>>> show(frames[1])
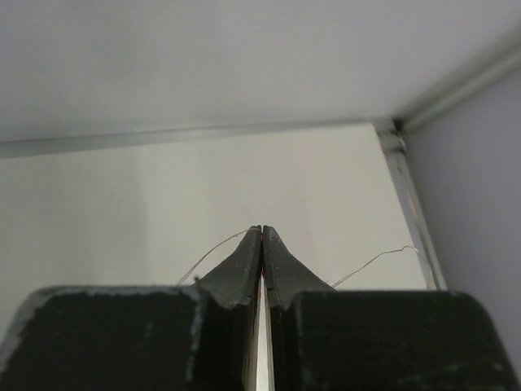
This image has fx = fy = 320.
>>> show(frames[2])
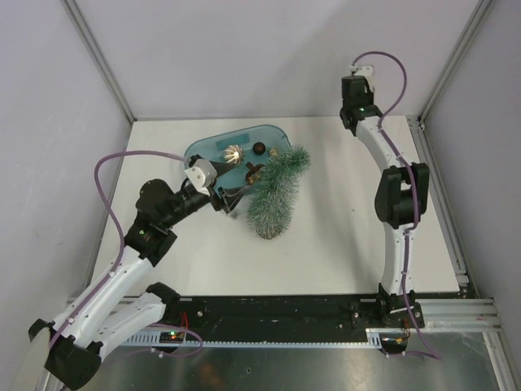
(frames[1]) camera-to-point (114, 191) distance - 33 centimetres
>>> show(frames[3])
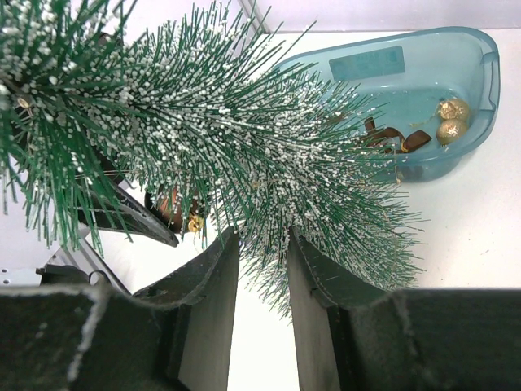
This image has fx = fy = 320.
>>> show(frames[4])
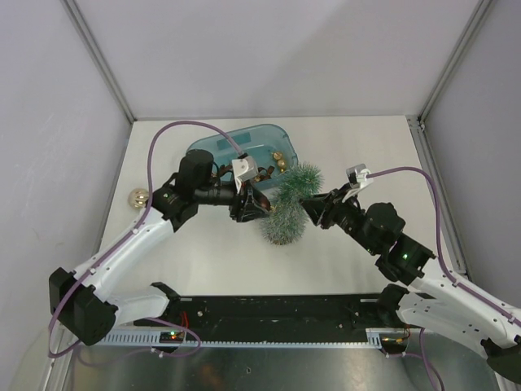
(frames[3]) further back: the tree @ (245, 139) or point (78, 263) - point (78, 263)
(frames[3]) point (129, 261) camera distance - 61 centimetres
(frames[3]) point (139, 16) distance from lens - 69 centimetres
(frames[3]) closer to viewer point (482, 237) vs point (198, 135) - point (198, 135)
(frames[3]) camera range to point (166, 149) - 11 centimetres
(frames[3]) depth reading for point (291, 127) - 13 centimetres
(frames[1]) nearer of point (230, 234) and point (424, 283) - point (230, 234)
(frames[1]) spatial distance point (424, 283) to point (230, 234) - 27 centimetres
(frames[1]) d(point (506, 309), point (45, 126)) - 58 centimetres
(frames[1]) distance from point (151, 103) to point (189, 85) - 4 centimetres
